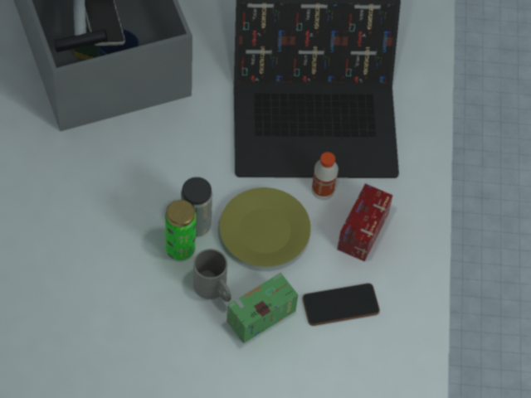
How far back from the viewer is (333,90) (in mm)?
3474

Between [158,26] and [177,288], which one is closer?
[177,288]

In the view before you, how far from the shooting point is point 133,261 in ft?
10.648

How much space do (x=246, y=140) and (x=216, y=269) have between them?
323 mm

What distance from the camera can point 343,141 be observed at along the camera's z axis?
340.7 cm

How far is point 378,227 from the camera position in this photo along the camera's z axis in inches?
128.31

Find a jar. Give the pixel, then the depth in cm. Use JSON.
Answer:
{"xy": [180, 230], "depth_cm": 313.7}

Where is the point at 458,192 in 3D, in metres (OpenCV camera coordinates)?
(0.549, -0.018, 4.475)

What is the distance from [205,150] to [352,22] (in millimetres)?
419

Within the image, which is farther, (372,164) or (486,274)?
(486,274)

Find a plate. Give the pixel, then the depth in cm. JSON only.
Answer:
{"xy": [265, 226], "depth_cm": 329.8}

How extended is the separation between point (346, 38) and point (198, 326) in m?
0.719

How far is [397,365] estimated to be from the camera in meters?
3.155

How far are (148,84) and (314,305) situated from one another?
1.975 feet

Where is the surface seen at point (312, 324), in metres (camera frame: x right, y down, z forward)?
(0.095, 0.254, 3.184)

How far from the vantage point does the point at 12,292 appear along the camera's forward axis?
319.6 centimetres

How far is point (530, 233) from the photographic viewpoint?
4.419 meters

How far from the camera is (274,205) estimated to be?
3322 mm

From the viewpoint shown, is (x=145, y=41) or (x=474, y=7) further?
(x=474, y=7)
